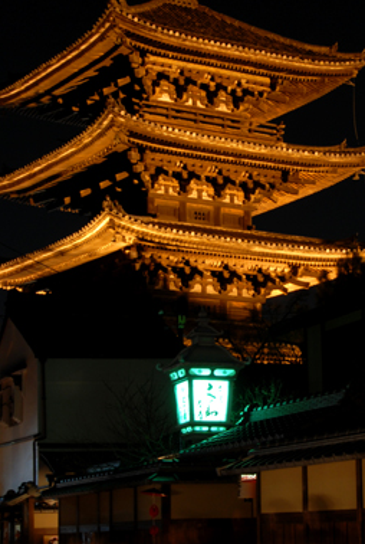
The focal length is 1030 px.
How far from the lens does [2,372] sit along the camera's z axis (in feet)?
123

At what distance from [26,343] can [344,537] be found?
70.1 feet

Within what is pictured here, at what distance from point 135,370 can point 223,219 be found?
9025 mm

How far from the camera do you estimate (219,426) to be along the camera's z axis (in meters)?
21.4

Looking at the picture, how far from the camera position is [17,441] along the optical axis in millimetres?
35540

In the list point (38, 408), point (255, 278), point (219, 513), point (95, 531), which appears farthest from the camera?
point (255, 278)

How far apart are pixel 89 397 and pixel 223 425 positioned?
41.6 ft

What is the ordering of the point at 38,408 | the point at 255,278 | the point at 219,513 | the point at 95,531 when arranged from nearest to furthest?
the point at 219,513 → the point at 95,531 → the point at 38,408 → the point at 255,278

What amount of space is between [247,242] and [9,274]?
1107 centimetres

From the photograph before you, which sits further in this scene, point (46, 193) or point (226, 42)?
point (46, 193)

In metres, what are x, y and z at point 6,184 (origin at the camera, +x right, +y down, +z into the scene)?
(-7.42, -3.64, 44.63)

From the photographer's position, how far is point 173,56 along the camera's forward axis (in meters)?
39.1

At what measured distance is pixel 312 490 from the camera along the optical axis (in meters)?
16.1

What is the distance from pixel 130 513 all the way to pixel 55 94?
23830 millimetres

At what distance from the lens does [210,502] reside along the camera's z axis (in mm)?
21151

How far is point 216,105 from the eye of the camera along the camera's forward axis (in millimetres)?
40938

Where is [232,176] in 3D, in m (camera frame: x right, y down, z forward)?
(1.94, -3.70, 40.38)

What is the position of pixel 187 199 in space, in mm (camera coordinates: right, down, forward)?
(208, -2750, 39633)

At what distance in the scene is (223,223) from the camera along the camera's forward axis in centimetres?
3997

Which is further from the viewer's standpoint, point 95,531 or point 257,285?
point 257,285

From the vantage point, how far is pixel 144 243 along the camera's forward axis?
1462 inches

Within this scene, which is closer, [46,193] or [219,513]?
[219,513]

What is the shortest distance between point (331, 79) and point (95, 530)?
23266mm
